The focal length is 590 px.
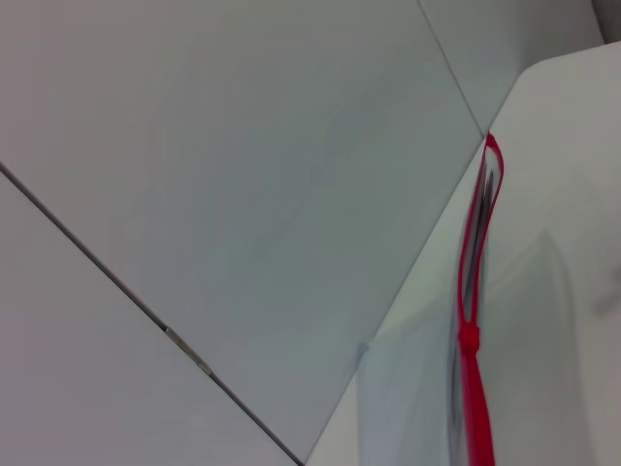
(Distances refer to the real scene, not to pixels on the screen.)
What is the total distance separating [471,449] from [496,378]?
0.054 m

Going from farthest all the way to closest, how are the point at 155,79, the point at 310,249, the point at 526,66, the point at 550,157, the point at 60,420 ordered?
the point at 526,66 → the point at 550,157 → the point at 310,249 → the point at 155,79 → the point at 60,420

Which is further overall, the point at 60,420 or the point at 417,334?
the point at 417,334

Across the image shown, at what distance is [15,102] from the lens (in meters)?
0.306

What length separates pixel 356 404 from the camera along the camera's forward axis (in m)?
0.447

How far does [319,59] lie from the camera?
0.463 m

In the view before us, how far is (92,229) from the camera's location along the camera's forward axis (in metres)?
0.334

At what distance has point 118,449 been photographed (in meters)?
0.339

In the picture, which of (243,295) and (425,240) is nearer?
(243,295)

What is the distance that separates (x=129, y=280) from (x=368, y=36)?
298 mm

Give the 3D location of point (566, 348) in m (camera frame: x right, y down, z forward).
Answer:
(0.168, 0.072, 0.384)

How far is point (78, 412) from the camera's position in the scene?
0.323 m

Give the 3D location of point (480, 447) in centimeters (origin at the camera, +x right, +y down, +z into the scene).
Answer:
(10.7, 12.8, 36.1)

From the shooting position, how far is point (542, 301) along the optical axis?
42.2 centimetres

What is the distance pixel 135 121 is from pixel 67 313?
117 millimetres

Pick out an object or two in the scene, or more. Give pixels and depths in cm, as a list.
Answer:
- small red slider (471, 338): 43.0 cm
- zipper (474, 290): 46.7 cm

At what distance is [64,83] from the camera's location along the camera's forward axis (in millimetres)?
324

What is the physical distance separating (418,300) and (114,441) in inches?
10.40
